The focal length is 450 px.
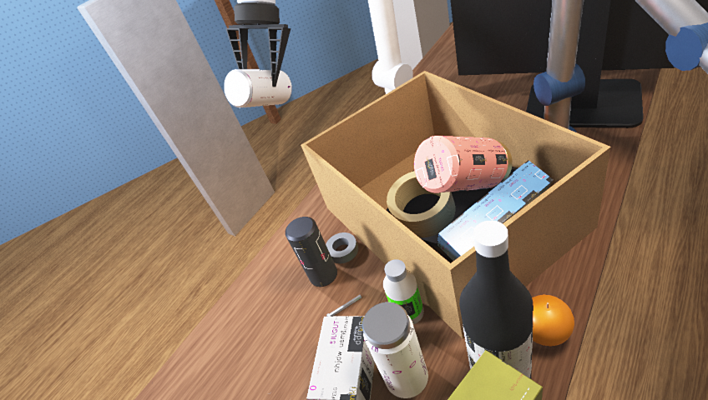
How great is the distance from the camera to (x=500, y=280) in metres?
0.429

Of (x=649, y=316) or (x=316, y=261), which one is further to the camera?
(x=649, y=316)

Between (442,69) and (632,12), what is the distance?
493 millimetres

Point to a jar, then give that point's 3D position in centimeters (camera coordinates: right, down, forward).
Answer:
(395, 349), at (4.9, 17.6, 52.6)

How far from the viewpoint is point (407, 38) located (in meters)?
2.255

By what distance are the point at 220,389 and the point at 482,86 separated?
0.892 meters

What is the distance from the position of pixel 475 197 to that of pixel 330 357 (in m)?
0.414

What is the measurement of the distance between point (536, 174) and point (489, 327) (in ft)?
1.040

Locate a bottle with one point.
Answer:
(497, 303)

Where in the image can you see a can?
(256, 88)

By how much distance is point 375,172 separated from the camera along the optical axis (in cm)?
95.5

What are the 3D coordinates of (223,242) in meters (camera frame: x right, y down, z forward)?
(-0.673, 0.221, 2.301)

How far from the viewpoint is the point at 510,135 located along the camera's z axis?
30.73 inches

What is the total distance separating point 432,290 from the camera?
0.648 m

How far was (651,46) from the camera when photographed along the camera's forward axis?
835mm

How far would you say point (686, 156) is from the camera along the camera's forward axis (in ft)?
6.362

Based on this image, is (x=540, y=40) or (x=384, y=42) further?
(x=384, y=42)

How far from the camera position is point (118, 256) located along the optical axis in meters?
2.441

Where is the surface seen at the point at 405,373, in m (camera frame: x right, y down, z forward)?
(0.065, 0.220, 0.564)

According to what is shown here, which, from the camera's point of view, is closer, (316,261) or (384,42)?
(316,261)
